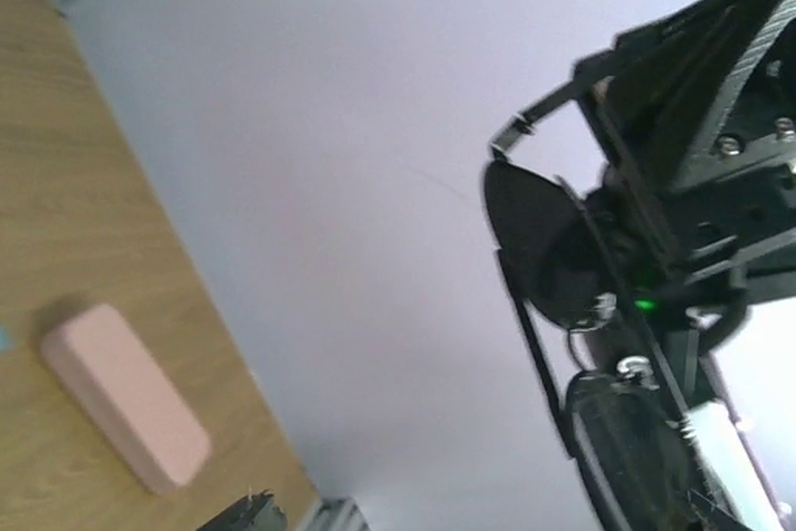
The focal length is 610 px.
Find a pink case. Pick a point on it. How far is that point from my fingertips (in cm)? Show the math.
Where the fingertips would meet: at (470, 529), depth: about 9.5 cm
Pink case: at (98, 355), depth: about 47.5 cm
Ahead = object depth - fingertip depth = 47.5 - 9.5 = 38.0 cm
Right of the fingertips: about -29.0 cm
Down from the fingertips: about 0.0 cm
Distance = sqrt(ahead^2 + right^2 + down^2) = sqrt(38.0^2 + (-29.0)^2 + 0.0^2) = 47.8 cm
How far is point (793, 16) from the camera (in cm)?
16.7
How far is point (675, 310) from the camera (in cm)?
29.8
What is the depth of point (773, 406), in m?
0.749
